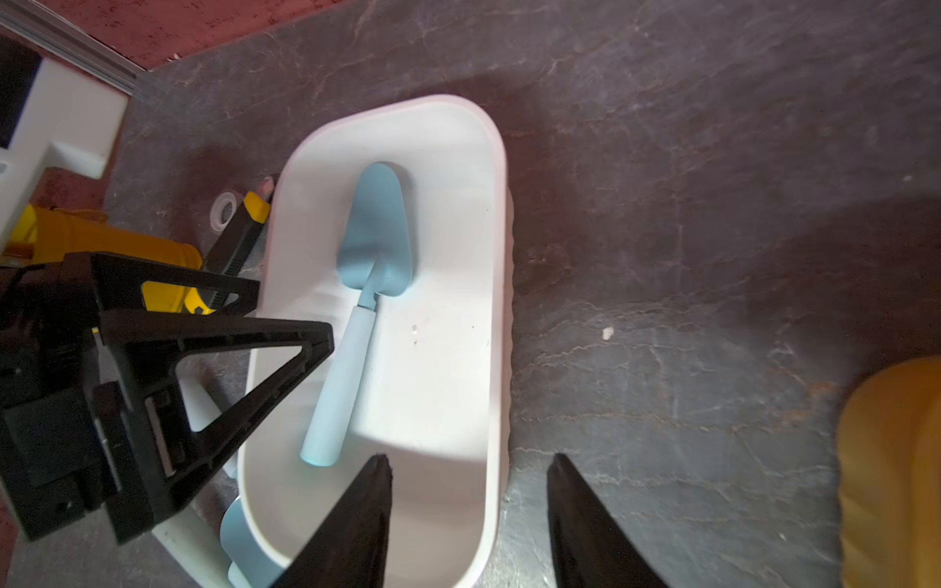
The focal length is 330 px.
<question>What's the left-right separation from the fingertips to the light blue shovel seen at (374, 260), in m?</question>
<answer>0.068 m to the left, approximately.</answer>
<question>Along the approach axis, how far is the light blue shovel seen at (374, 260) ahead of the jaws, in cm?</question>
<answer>Estimated 16.3 cm.</answer>
